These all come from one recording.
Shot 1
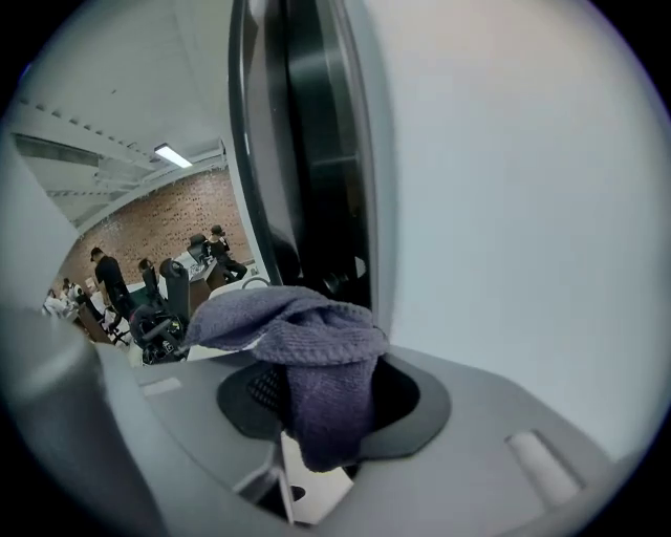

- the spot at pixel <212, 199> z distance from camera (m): 2.86
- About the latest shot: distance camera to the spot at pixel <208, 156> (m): 2.32
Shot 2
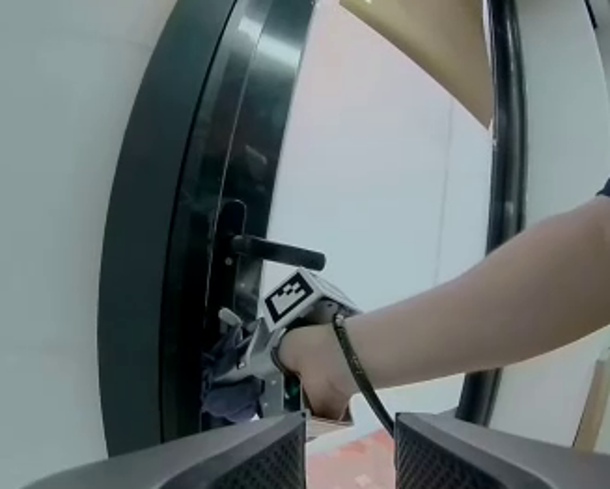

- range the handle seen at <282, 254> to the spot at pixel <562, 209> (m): 0.89
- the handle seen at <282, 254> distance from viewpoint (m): 0.33
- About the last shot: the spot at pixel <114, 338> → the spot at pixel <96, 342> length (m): 0.02
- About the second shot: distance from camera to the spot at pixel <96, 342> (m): 0.26
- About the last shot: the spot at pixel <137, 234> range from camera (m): 0.27
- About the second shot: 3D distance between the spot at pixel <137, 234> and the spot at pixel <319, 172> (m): 0.28
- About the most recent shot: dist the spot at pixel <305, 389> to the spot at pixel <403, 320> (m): 0.11
